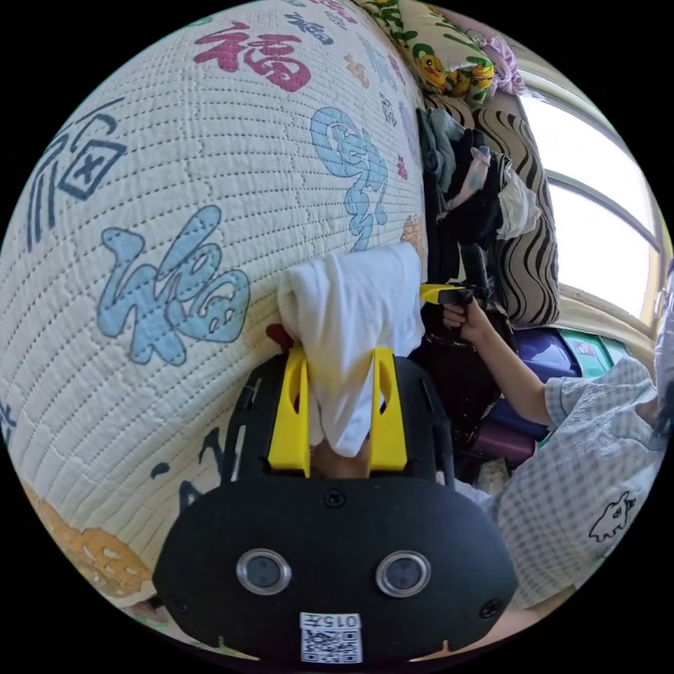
what depth is point x=363, y=227 at
Measure in m. Just the number.

0.20

So how far away from us is point x=260, y=243 in this picture? Measure in m. Just the number.

0.11

Depth estimate for point x=224, y=340, please. Measure in m. Just the number.

0.11

